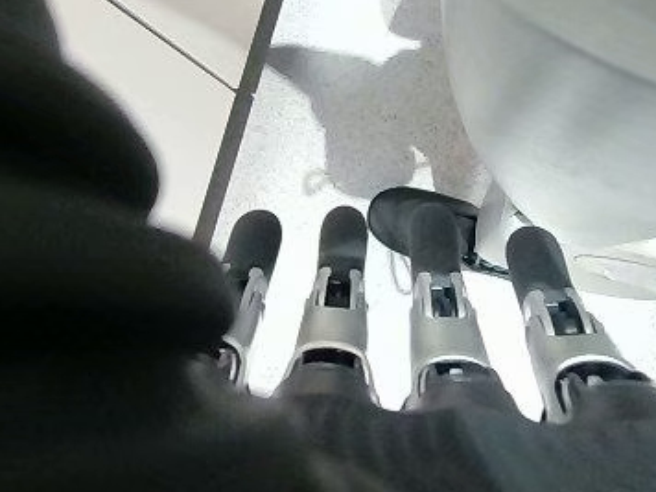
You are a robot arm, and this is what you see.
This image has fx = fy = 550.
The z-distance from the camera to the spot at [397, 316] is 53.5cm.
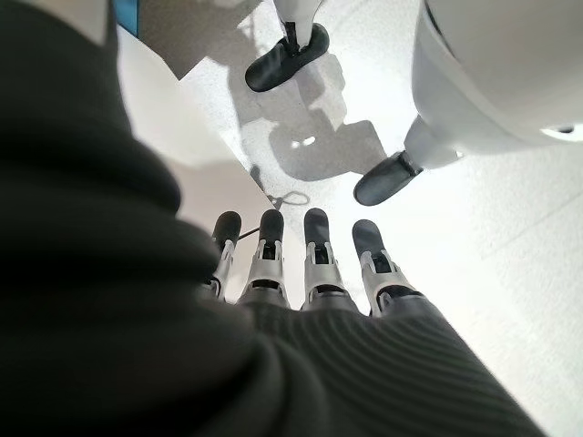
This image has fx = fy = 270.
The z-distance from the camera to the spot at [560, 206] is 49.3cm.
